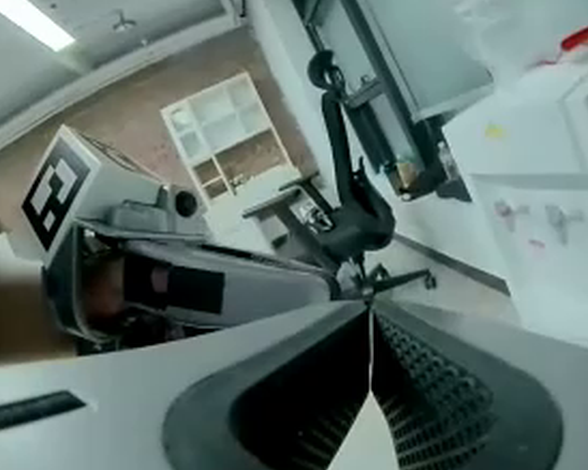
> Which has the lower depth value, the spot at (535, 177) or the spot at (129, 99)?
spot at (535, 177)
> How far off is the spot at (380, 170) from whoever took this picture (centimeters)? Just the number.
247
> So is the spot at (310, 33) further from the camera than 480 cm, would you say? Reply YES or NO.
NO
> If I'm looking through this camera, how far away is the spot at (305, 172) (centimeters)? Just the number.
353
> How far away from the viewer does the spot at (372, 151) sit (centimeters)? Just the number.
253
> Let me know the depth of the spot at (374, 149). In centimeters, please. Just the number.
252
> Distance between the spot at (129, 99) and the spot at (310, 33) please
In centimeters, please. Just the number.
214
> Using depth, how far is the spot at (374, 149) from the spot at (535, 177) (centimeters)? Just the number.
228
